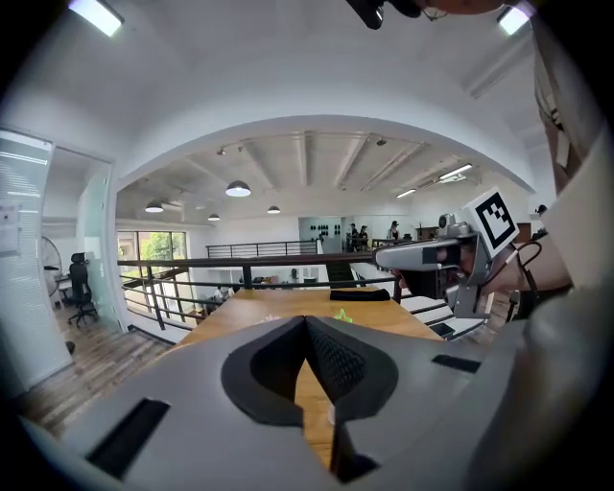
How far into the scene is pixel [364, 125], counting from the camera?
roughly 3.5ft
I'd like to know the distance between pixel [330, 175] and pixel [364, 125].
roughly 15.6ft
dist pixel [292, 194] to pixel [225, 175]?
roughly 10.2ft
From the camera, how far is pixel [361, 139]?
roughly 9.7ft
what is distance of pixel [330, 175] to the camera
roughly 18.0ft
How far off is pixel [237, 254] from whoever took this picture?
roughly 22.9ft
